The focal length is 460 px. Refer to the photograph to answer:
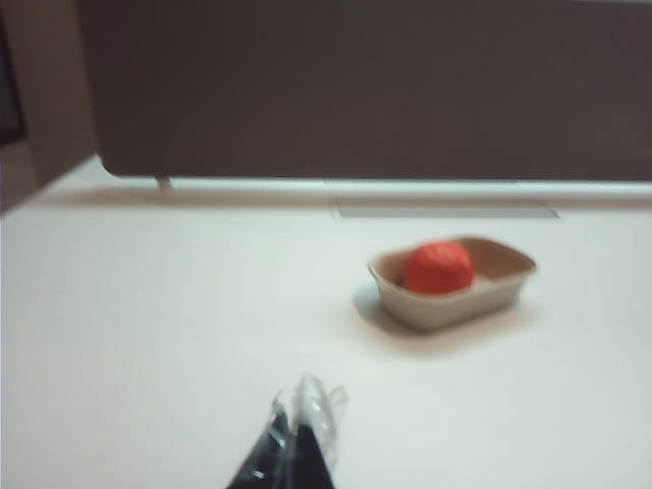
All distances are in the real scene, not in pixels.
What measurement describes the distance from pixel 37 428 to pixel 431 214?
24.10 inches

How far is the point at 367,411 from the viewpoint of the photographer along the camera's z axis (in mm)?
369

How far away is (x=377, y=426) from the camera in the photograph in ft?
1.162

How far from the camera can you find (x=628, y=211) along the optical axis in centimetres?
82.4

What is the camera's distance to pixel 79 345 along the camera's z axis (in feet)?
1.422

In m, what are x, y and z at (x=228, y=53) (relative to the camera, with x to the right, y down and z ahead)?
(-0.170, -0.309, 0.747)

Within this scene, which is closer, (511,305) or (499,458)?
(499,458)

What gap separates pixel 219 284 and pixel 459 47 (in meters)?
0.551

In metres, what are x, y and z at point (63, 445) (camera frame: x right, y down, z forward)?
(-0.193, 0.142, 0.329)

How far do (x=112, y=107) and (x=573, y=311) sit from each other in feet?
2.487

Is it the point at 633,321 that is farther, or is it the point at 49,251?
the point at 49,251

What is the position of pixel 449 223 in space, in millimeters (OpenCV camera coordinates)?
(185, -36, 744)

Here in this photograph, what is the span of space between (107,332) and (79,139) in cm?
145.5

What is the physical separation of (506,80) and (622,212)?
0.309 metres

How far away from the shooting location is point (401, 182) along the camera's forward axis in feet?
2.910

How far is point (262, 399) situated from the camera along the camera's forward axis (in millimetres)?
376

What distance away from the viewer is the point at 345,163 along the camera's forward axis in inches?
33.55

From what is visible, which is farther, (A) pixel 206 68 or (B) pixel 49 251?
(A) pixel 206 68

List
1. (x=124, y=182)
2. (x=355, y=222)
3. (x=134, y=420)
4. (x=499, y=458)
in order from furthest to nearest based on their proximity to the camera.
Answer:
1. (x=124, y=182)
2. (x=355, y=222)
3. (x=134, y=420)
4. (x=499, y=458)

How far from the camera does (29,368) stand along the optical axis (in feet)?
1.321

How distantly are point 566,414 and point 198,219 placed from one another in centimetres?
56.5

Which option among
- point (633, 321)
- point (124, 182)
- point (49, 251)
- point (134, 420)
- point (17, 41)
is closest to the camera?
point (134, 420)

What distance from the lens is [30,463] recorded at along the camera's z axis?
0.314m
